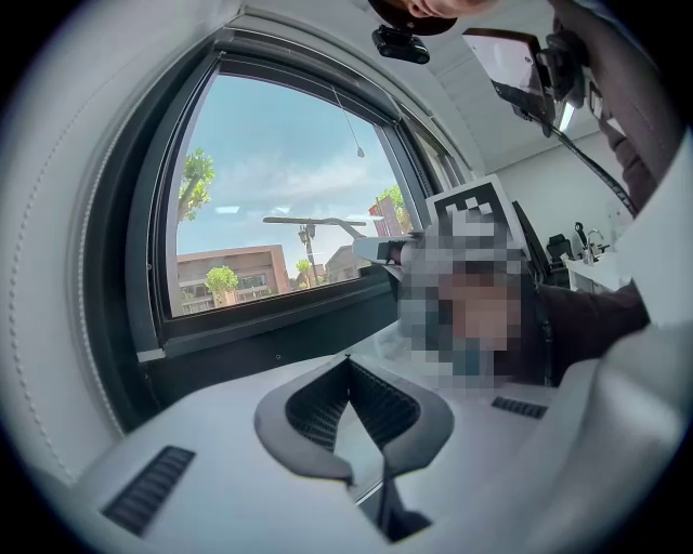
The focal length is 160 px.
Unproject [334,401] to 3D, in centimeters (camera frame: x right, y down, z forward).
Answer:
(-0.7, 7.6, 8.4)

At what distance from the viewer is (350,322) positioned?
259mm

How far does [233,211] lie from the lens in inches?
10.86

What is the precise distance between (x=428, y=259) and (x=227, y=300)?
29.9cm

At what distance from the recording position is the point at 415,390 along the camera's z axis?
6.1cm

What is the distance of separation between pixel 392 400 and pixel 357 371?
2.8 cm

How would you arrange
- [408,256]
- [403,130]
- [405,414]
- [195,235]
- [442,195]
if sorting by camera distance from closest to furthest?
[405,414], [442,195], [408,256], [195,235], [403,130]

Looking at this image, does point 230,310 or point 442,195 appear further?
point 230,310

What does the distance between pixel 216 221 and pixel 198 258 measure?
0.256ft

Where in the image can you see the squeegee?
(292, 221)

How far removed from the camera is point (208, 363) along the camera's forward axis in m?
0.136

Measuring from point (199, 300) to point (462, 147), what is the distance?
112.83 inches

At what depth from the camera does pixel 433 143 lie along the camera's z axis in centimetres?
159.3

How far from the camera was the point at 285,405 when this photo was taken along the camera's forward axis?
5.4 centimetres

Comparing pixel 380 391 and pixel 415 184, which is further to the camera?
pixel 415 184

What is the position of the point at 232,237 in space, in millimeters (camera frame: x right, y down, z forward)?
(-212, -73, 266)

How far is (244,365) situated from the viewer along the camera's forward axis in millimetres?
161

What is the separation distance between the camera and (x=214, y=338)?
0.472ft
